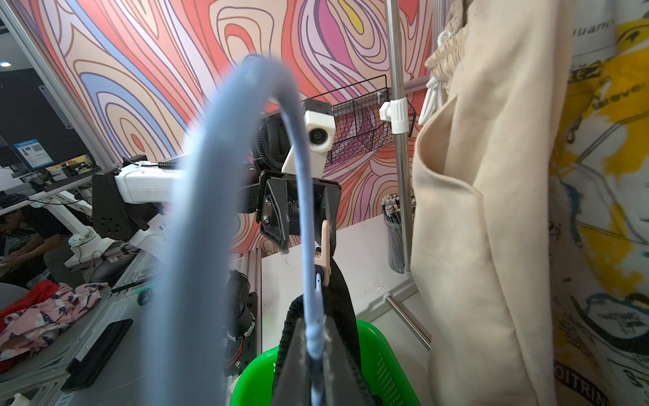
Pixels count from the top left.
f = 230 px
The pencil cup @ [395, 227] has a depth from the camera of 55 centimetres.
The surface at [530, 143] has a depth from the camera of 9 centimetres.
The surface at [95, 126] has a depth from the camera of 60 centimetres.
The surface at [352, 79] has a depth from the camera of 70 centimetres.
The surface at [452, 201] has a depth from the camera of 13 centimetres.
The surface at [64, 281] has a depth from the camera of 102 centimetres.
The camera sees the surface at [195, 54] at a depth of 59 centimetres.
